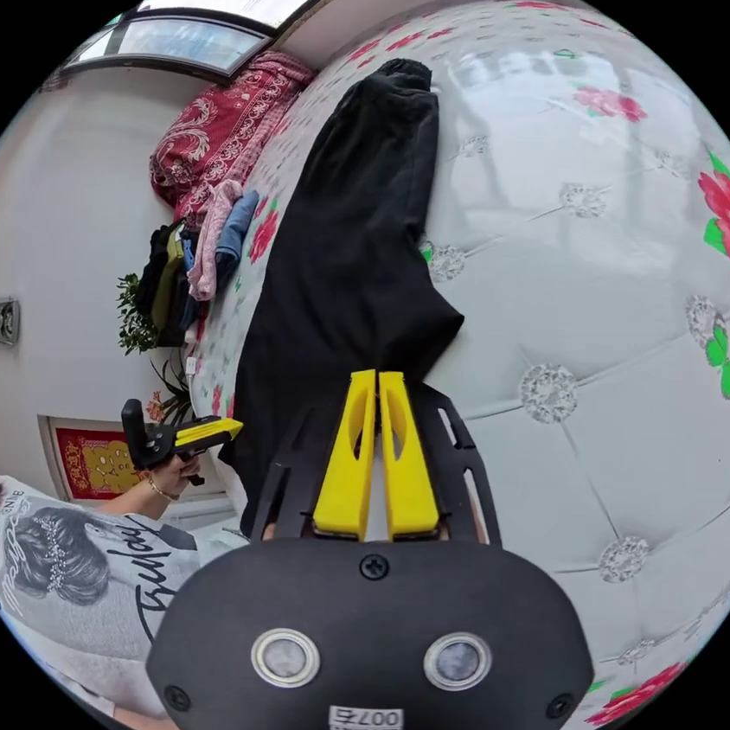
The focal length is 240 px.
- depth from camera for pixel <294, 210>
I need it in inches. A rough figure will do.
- about 15 in
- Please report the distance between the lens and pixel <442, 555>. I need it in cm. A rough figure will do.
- about 4 cm
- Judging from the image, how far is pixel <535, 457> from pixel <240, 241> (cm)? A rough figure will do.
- about 89 cm
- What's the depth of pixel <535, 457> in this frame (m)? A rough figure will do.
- about 0.14 m
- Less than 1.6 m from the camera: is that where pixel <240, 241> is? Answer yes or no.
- yes
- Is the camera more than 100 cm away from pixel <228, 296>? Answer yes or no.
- no
